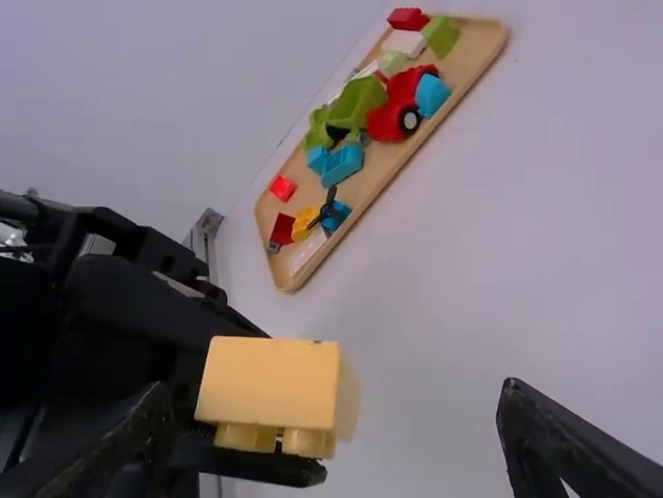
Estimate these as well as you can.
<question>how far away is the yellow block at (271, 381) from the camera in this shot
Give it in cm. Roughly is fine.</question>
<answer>9 cm.</answer>
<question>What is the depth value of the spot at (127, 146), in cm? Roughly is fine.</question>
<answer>72 cm.</answer>
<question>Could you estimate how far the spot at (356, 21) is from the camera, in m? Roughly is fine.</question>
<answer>0.70 m.</answer>
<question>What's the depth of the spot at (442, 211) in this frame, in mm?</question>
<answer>365 mm.</answer>
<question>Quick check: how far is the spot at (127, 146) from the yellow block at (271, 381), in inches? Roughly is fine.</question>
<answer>30 in.</answer>
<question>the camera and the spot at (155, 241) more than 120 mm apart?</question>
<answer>Yes.</answer>
